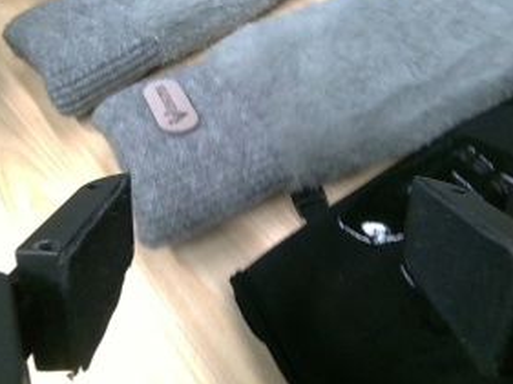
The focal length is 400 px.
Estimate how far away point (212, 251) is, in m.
0.163
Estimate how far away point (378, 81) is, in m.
0.160
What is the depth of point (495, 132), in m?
0.158
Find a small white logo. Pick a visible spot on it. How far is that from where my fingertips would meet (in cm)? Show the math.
Where the fingertips would meet: pixel (260, 198), depth ≈ 11.2 cm
Small white logo: pixel (168, 103), depth ≈ 16.7 cm
Forward = object depth − fingertip depth = 16.7 − 11.2 = 5.5 cm
Right of the fingertips ≈ -3.4 cm
Down from the fingertips ≈ -3.6 cm
Distance = √(forward² + right² + down²) = √(5.5² + (-3.4)² + (-3.6)²) = 7.4 cm
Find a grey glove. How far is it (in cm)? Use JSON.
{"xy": [338, 83], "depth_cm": 16.2}
